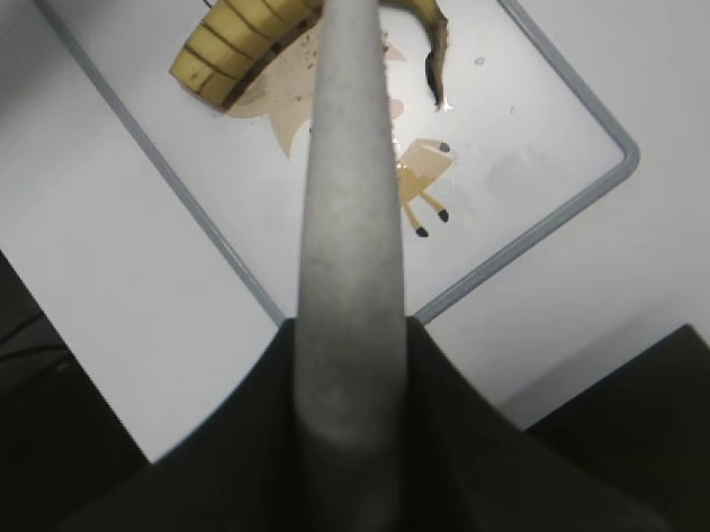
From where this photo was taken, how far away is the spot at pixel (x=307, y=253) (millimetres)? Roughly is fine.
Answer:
95 millimetres
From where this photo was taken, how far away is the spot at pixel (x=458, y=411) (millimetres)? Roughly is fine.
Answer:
80 millimetres
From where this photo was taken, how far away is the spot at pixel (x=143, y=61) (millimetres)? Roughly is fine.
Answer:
339 millimetres
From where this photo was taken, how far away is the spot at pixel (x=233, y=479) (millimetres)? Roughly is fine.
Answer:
65 millimetres
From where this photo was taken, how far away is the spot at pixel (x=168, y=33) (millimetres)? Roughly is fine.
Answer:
333 millimetres
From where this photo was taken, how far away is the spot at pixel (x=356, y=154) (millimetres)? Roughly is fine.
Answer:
95 millimetres
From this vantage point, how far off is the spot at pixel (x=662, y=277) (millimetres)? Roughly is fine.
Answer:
298 millimetres
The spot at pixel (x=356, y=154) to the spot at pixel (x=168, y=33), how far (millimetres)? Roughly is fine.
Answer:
291 millimetres
